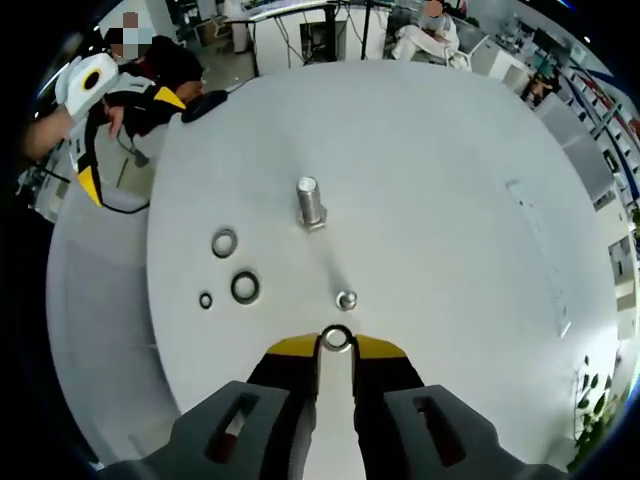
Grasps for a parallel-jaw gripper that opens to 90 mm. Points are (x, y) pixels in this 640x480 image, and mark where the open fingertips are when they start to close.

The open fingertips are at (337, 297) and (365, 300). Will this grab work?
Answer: Yes

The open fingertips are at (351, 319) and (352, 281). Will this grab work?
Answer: Yes

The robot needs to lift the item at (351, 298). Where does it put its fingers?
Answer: [[337, 300], [366, 299]]

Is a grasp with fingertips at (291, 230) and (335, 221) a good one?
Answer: No

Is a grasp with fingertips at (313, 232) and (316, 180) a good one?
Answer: Yes

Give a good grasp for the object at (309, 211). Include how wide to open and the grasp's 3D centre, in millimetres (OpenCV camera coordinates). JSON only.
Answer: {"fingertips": [[289, 209], [332, 202]], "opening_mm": 42, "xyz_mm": [-18, -36, 204]}

